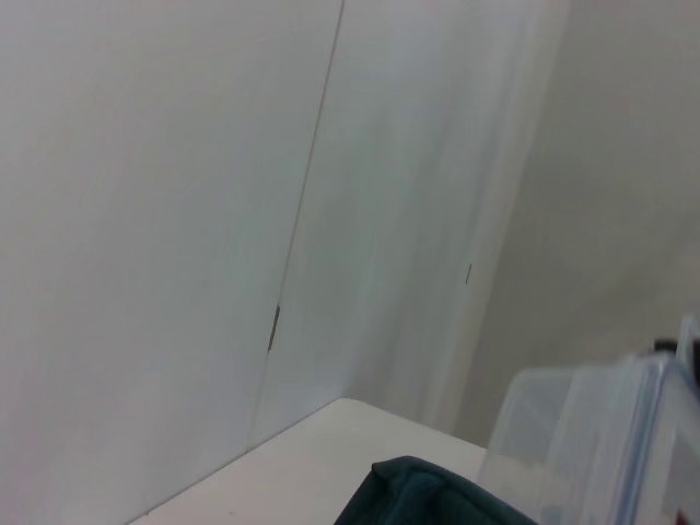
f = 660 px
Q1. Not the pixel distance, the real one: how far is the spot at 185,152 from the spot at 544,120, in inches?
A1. Between the spot at 185,152 and the spot at 544,120, the distance is 48.8 inches.

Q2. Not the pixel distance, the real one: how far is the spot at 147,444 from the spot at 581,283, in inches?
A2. Between the spot at 147,444 and the spot at 581,283, the distance is 48.3 inches.

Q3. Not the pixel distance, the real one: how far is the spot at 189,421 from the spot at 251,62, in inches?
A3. Between the spot at 189,421 and the spot at 251,62, the distance is 10.4 inches.

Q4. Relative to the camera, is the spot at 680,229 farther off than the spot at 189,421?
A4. Yes.

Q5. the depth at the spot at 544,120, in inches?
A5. The range from the camera to the spot at 544,120 is 58.7 inches.

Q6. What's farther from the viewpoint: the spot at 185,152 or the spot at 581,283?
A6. As for the spot at 185,152 and the spot at 581,283, the farther away is the spot at 581,283.

